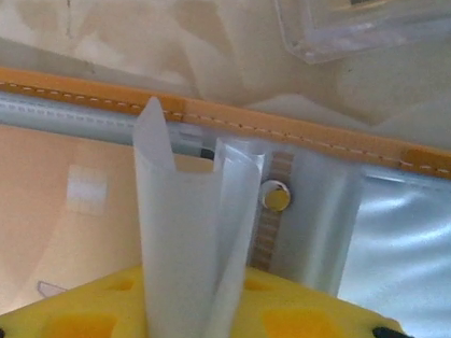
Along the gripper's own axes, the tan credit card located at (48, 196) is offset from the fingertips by 31 millimeters to the left, 18 millimeters up and 8 millimeters forward.
